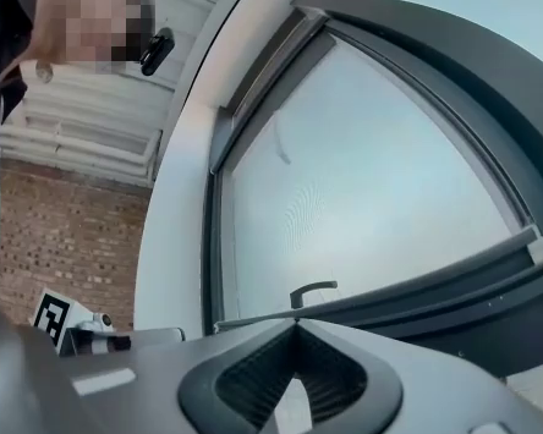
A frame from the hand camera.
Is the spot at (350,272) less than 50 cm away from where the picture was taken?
yes

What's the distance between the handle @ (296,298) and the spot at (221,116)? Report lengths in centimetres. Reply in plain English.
Between the handle @ (296,298) and the spot at (221,116), the distance is 133.9 cm.

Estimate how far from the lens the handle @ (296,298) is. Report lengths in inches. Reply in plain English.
From the lens, the handle @ (296,298) is about 14.8 in away.

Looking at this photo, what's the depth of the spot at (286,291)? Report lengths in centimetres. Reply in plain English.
The spot at (286,291) appears at a camera distance of 43.7 cm.

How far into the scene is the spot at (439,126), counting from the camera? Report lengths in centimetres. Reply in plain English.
The spot at (439,126) is at a depth of 18.9 cm.

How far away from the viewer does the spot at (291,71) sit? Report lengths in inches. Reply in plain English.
Looking through the camera, the spot at (291,71) is about 21.2 in away.

